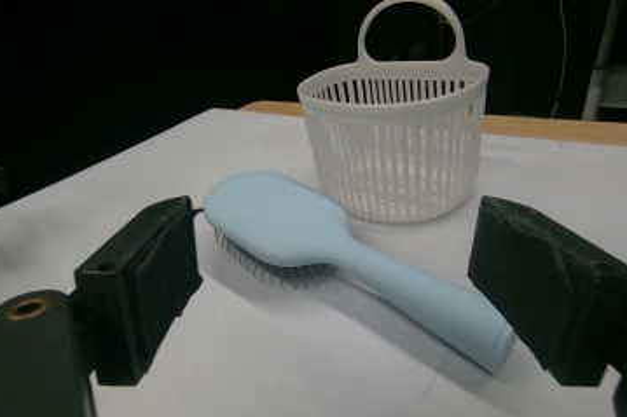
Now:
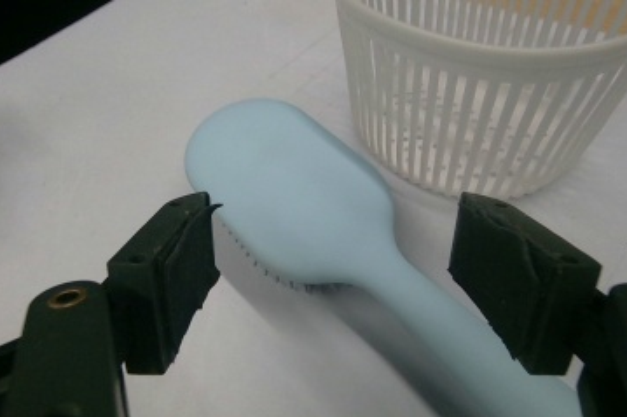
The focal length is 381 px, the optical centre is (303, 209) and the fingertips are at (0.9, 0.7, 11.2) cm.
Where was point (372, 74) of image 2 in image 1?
[332, 141]
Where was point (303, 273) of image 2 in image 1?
[286, 258]
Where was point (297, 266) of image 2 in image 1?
[285, 250]
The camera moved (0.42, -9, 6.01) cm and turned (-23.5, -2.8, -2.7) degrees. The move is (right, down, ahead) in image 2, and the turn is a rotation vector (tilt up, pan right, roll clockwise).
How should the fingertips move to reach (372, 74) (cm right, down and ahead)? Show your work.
In image 1: (332, 141)
Lens distortion: small
Without the rotation = (332, 141) rotated by (23.5, 2.8, 2.7) degrees = (366, -43)
Parallax in y = -43 - 74 = -117 px
Pixels from centre = -43 - 209 = -252 px
Depth = (focal length * move down - pixels from centre * move ahead) / parallax = (381 * (-9) - (-252) * 6.01) / (-117) = (-3429 - (-1514.52)) / (-117) = -1914.48 / (-117) = 16.4 cm
Right of the camera = (x - centre x) * depth / focal length = (372 - 303) * 16.4 / 381 = 3.0 cm
Down from the camera = (y - centre y) * depth / focal length = (74 - 209) * 16.4 / 381 = -5.8 cm
Offset = (right, down, depth) - fingertips = (3.0, -5.8, 16.4) - (0.9, 0.7, 11.2) = (2.1, -6.5, 5.2) cm
Is that point where the fingertips would close? no
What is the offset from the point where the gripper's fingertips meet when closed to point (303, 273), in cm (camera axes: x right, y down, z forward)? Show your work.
In image 1: (286, 258)
Lens distortion: small
Without the rotation = (286, 258) rotated by (23.5, 2.8, 2.7) degrees = (306, 98)
Parallax in y = 98 - 273 = -175 px
Pixels from centre = 98 - 209 = -111 px
Depth = (focal length * move down - pixels from centre * move ahead) / parallax = (381 * (-9) - (-111) * 6.01) / (-175) = (-3429 - (-667.11)) / (-175) = -2761.89 / (-175) = 15.8 cm
Right of the camera = (x - centre x) * depth / focal length = (303 - 303) * 15.8 / 381 = 0.0 cm
Down from the camera = (y - centre y) * depth / focal length = (273 - 209) * 15.8 / 381 = 2.7 cm
Offset = (right, down, depth) - fingertips = (0.0, 2.7, 15.8) - (0.9, 0.7, 11.2) = (-0.9, 2.0, 4.6) cm
Is that point where the fingertips would close? no
